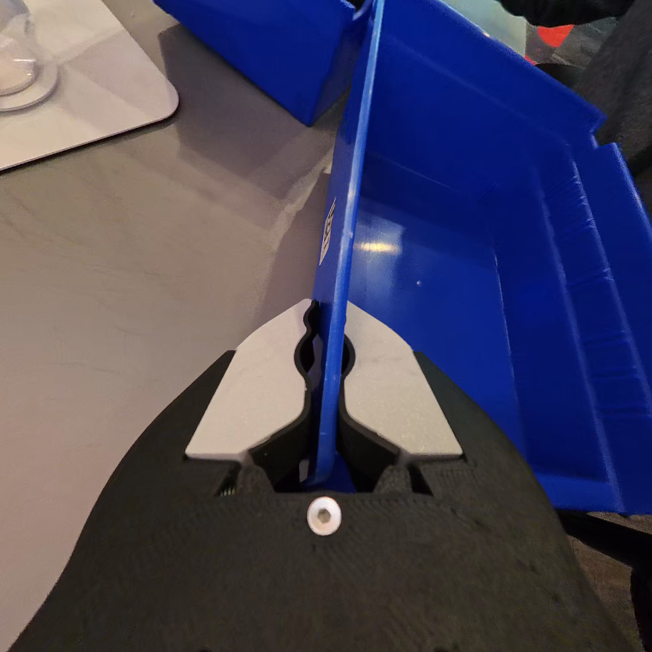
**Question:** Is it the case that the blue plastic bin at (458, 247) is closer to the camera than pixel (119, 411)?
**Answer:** no

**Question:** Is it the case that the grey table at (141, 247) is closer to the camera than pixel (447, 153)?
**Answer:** yes

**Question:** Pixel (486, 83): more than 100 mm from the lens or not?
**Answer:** yes

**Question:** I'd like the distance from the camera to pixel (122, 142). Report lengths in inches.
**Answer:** Around 8.9 in.

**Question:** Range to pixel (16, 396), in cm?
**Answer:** 16.2 cm, roughly.

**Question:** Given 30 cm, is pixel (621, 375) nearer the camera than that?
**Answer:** yes

